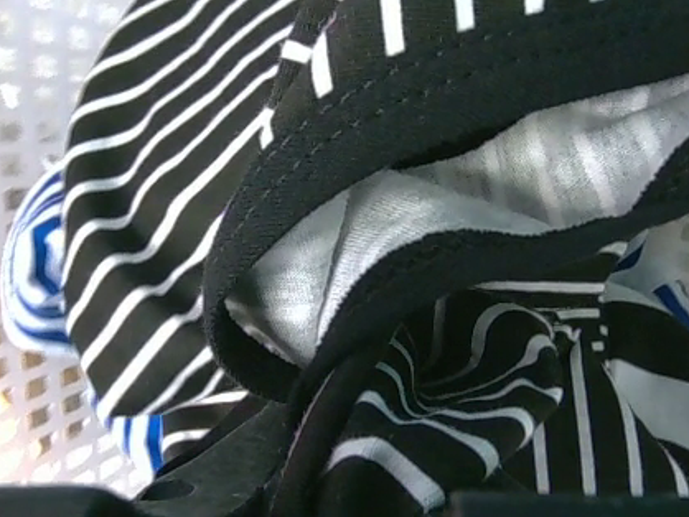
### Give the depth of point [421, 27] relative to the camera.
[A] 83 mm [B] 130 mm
[A] 83 mm

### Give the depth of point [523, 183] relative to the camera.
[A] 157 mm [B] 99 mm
[B] 99 mm

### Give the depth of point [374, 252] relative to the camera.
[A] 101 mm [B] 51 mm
[A] 101 mm

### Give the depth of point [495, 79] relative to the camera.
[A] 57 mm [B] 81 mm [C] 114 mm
[B] 81 mm

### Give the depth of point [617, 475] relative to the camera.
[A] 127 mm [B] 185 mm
[A] 127 mm

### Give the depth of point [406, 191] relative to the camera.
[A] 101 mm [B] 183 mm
[A] 101 mm

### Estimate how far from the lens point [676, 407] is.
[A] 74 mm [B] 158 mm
[B] 158 mm

